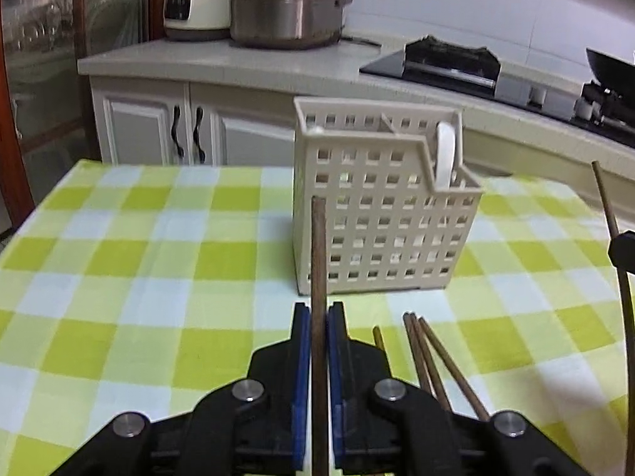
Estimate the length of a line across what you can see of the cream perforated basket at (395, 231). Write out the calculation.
Real size ≈ 16.2 cm
Opposite edges: (388, 102), (388, 289)
Size in the image = 289 − 102 = 187 px
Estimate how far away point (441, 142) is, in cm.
32.3
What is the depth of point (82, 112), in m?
1.093
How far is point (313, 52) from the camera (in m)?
0.878
